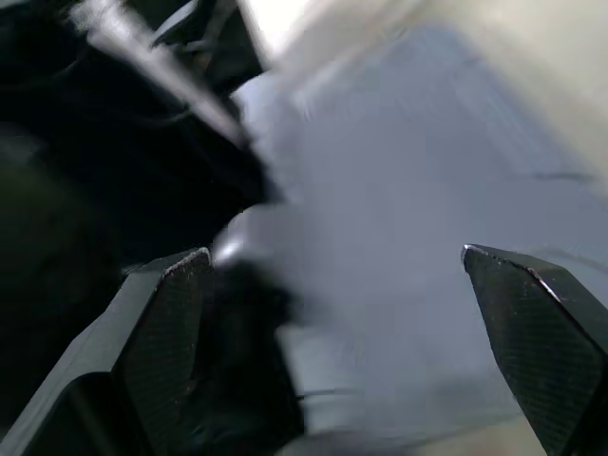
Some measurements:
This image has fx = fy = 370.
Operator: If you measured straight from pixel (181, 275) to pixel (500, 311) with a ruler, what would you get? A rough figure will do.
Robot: That's roughly 0.07 metres.
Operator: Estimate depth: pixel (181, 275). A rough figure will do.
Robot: I'd say 0.08 metres.
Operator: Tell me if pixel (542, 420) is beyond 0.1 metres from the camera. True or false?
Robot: false
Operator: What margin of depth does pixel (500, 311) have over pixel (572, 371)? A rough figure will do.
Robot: Something like 0.02 metres.
